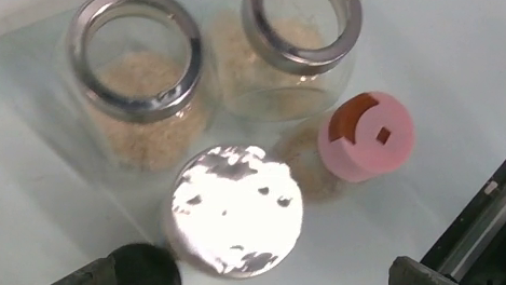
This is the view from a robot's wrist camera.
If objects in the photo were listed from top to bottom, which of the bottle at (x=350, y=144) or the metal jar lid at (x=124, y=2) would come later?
the bottle
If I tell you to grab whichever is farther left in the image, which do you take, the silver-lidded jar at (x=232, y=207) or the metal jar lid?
the metal jar lid
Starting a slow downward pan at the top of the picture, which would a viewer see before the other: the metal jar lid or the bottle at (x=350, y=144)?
the metal jar lid
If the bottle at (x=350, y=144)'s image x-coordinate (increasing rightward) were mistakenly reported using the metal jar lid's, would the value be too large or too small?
too small
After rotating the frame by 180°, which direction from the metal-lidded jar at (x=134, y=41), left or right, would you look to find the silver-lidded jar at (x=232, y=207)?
left
